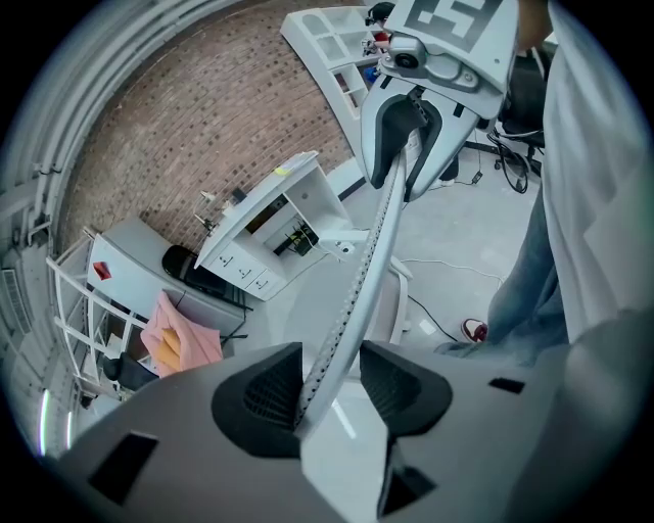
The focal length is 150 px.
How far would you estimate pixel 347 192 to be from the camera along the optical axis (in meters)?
1.75

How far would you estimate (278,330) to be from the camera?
119.4 centimetres

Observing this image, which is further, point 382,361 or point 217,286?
point 217,286

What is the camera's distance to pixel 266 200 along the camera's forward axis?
94.1cm

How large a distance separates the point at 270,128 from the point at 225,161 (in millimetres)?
501

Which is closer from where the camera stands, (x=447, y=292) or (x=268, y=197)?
(x=447, y=292)

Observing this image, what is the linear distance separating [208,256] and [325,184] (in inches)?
40.78

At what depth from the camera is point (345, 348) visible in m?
0.09

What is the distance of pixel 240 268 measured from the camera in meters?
1.14

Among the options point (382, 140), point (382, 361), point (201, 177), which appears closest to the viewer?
point (382, 361)

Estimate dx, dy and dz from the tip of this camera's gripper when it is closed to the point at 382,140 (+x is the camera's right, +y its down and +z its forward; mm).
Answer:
(40, -166, 5)

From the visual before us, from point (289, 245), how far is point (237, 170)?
3.120ft

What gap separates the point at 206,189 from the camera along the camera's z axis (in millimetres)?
1110

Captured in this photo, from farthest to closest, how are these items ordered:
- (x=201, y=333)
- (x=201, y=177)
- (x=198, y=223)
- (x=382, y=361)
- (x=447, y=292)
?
(x=198, y=223), (x=201, y=177), (x=201, y=333), (x=447, y=292), (x=382, y=361)

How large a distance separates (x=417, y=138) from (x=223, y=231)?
178.9cm

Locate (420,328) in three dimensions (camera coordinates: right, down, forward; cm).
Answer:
(49.3, 35.6, 73.2)

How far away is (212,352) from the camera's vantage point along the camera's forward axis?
0.87m

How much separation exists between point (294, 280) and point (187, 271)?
3.219ft

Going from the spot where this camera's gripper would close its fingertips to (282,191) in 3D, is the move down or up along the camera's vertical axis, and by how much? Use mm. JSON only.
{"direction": "up", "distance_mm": 539}

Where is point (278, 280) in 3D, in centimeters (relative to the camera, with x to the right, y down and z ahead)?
(-47.4, 16.0, 137.8)

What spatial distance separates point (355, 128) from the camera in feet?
3.76

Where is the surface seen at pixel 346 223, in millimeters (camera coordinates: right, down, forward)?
(157, -368, 1385)

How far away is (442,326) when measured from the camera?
0.68m

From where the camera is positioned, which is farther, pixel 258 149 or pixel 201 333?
pixel 258 149

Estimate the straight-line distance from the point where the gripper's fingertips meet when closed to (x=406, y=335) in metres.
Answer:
0.84

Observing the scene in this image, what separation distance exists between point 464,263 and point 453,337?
45.1 centimetres

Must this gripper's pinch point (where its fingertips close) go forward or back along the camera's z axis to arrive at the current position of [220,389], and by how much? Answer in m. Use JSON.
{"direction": "back", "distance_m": 0.068}
